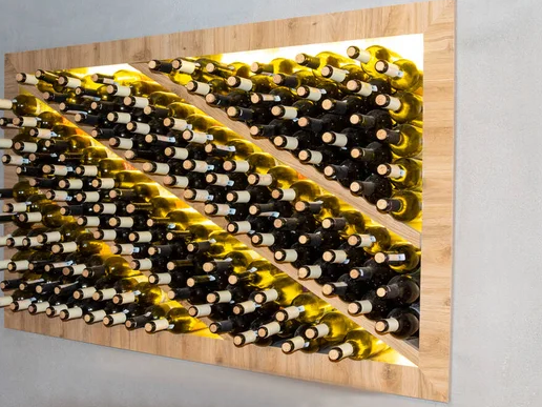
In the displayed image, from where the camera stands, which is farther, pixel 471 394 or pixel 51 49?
pixel 51 49

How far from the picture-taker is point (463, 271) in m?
1.76

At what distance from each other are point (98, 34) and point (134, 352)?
1.00 metres

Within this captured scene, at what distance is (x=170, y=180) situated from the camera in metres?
2.00

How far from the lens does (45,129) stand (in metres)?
2.32

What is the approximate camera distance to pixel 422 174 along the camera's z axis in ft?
5.81

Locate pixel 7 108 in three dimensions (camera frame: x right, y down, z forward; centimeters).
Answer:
(-84, -30, 242)

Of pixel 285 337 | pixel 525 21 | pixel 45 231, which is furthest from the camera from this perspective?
pixel 45 231

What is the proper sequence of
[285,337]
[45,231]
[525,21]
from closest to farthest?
1. [525,21]
2. [285,337]
3. [45,231]

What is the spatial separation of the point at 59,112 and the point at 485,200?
1285mm

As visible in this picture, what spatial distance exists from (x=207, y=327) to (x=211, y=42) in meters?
0.81

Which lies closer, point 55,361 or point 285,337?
point 285,337

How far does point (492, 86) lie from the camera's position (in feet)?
5.65

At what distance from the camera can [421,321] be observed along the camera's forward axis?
1786 mm

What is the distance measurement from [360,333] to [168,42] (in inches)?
38.3

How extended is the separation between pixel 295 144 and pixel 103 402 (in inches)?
45.4

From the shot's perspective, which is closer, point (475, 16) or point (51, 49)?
point (475, 16)

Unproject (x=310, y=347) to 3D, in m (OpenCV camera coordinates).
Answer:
(0.10, 0.37, 1.95)

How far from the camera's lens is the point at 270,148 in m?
1.91

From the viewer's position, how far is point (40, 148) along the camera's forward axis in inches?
93.3

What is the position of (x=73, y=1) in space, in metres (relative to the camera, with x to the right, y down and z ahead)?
(-0.64, -0.65, 2.44)

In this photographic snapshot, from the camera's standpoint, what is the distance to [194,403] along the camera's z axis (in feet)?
7.33

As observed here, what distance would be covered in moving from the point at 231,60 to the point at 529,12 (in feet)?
2.65
